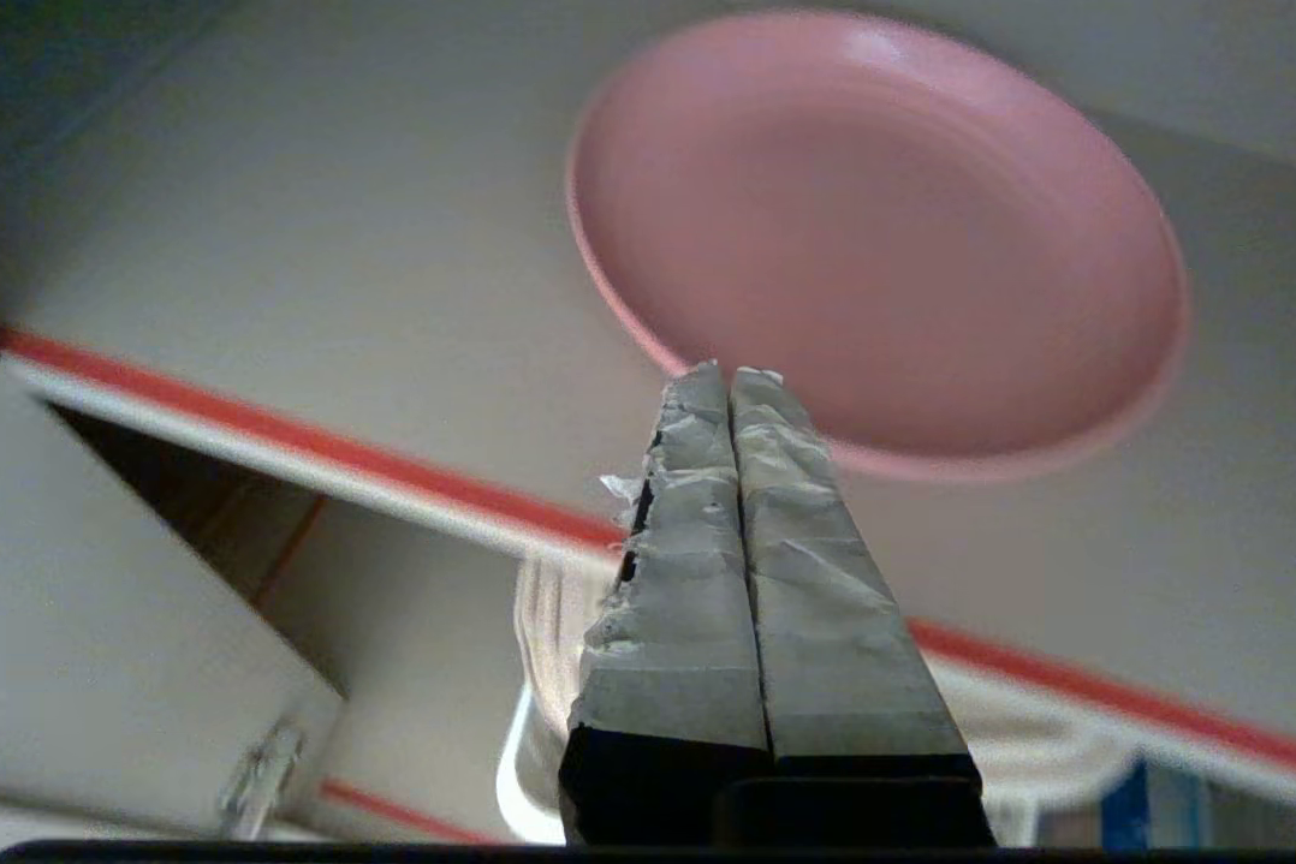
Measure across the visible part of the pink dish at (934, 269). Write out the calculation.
Real size ≈ 20.1 cm
Edges: (599, 92), (1163, 391)
Apparent size = √((1163 − 599)² + (391 − 92)²) = 638 px
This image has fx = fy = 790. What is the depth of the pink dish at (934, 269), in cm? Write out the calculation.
Distance from the camera = focal length × real size ÷ apparent size = 790 × 20.1 ÷ 638 = 24.9 cm
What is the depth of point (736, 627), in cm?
7.9
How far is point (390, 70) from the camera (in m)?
0.284
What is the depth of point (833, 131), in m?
0.295
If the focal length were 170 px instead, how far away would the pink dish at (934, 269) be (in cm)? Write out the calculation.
Distance from the camera = focal length × real size ÷ apparent size = 170 × 20.1 ÷ 638 = 5.4 cm
